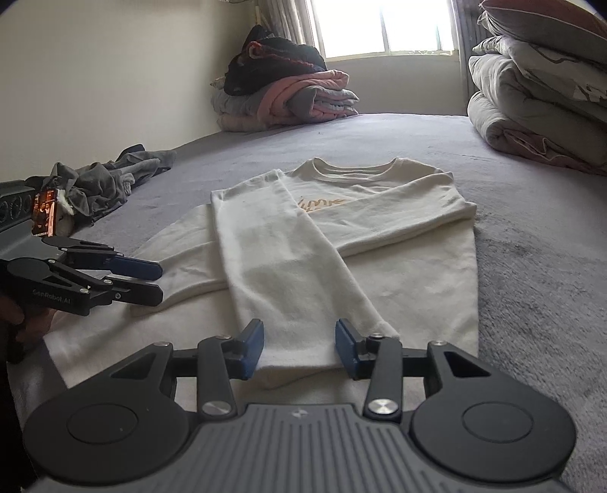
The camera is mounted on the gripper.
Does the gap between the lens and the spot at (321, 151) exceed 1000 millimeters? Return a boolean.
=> False
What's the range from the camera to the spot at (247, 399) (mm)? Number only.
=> 117
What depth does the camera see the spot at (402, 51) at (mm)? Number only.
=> 1935
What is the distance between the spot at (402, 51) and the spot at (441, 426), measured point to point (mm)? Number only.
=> 2827
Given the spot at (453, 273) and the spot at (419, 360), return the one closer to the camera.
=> spot at (419, 360)
